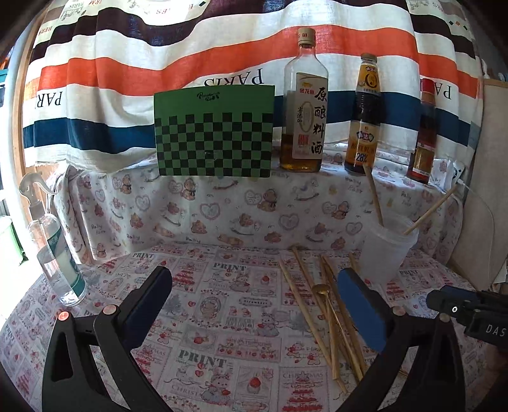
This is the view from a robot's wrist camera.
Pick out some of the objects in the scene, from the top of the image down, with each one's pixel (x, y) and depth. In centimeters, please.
1. glass cooking wine bottle: [305, 97], 24.9 cm
2. green checkered box: [225, 131], 24.6 cm
3. wooden chopstick: [368, 171], 20.1 cm
4. white plastic cup: [384, 249], 24.4 cm
5. wooden chopstick: [329, 266], 31.7 cm
6. wooden chopstick: [327, 274], 29.6 cm
7. metal spoon: [324, 290], 25.7 cm
8. wooden chopstick: [301, 303], 24.3 cm
9. wooden chopstick: [322, 305], 24.0 cm
10. wooden chopstick: [333, 335], 19.1 cm
11. wooden chopstick: [340, 347], 17.6 cm

